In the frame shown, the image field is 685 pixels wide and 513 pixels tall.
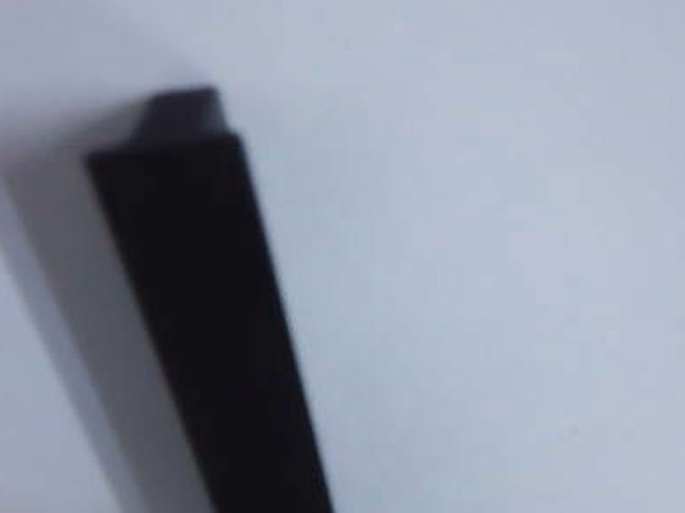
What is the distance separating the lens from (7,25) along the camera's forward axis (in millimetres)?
80

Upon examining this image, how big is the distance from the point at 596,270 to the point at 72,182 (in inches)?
2.53

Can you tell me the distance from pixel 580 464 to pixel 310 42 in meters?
0.074

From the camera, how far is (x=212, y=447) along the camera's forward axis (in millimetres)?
79

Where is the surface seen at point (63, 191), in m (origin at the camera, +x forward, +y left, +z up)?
(0.089, 0.030, 0.007)

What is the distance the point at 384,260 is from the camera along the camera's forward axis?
0.096 meters

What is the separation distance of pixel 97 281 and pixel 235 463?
2.9 centimetres

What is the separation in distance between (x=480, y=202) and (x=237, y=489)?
43 millimetres

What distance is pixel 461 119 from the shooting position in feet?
0.294

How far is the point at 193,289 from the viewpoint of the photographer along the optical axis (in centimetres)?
7.1

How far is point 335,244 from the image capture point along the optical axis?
9.5 centimetres

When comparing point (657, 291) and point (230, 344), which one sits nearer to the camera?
point (230, 344)

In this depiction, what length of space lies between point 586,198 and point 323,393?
0.137 feet

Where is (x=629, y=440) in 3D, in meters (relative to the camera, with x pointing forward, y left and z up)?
(0.115, -0.042, -0.027)

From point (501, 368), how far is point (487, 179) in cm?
2.8

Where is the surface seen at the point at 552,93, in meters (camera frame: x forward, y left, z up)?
(0.090, -0.024, 0.018)

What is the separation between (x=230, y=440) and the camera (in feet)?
0.261

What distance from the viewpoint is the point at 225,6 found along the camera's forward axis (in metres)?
0.081

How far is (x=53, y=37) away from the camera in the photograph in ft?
0.266

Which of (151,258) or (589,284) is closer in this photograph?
(151,258)

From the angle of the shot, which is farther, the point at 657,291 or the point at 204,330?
the point at 657,291
